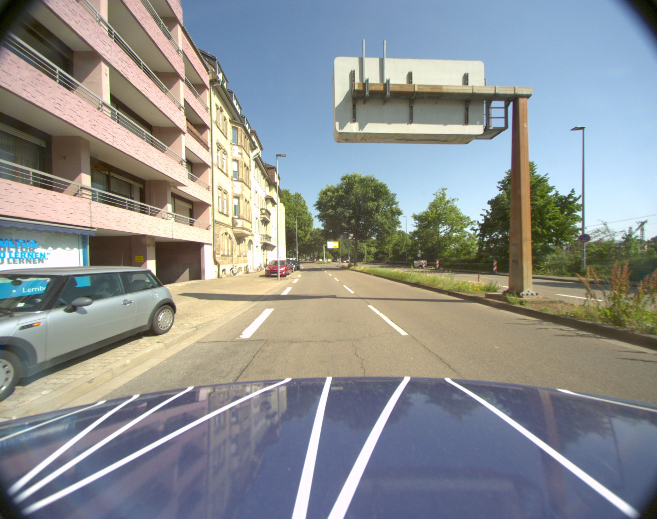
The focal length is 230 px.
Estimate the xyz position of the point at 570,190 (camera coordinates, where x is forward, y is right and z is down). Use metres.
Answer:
(20.64, 21.51, -6.38)

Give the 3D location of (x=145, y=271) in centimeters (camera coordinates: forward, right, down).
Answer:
(1179, -942, 49)

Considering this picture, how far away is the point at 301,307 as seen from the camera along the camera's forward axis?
27.3ft

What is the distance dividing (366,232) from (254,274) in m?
20.2

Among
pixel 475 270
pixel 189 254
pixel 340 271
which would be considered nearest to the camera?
pixel 189 254

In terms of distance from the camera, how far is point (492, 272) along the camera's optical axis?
70.1 ft

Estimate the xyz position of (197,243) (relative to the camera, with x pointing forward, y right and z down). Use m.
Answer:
(16.41, -9.43, -1.29)

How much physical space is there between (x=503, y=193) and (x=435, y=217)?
13.7 metres

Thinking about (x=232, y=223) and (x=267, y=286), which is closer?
(x=267, y=286)

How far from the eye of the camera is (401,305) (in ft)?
25.4

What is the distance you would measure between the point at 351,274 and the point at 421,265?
66.4 ft

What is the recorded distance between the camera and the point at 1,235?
19.4ft

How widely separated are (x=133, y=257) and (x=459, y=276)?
21.5 meters

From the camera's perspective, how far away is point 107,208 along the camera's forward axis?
9.92m

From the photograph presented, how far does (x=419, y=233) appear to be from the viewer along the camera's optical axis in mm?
43946

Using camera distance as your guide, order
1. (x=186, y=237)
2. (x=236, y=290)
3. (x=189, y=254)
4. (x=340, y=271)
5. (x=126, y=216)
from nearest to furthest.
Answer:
(x=126, y=216) → (x=236, y=290) → (x=186, y=237) → (x=189, y=254) → (x=340, y=271)

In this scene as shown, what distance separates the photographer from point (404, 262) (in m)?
50.8

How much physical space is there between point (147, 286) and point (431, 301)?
8061 millimetres

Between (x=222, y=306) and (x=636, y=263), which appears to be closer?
(x=222, y=306)

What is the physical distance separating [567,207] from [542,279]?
10573 millimetres

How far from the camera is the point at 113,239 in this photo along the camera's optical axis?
11928 millimetres

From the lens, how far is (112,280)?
4005 millimetres

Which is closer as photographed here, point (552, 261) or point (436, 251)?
point (552, 261)
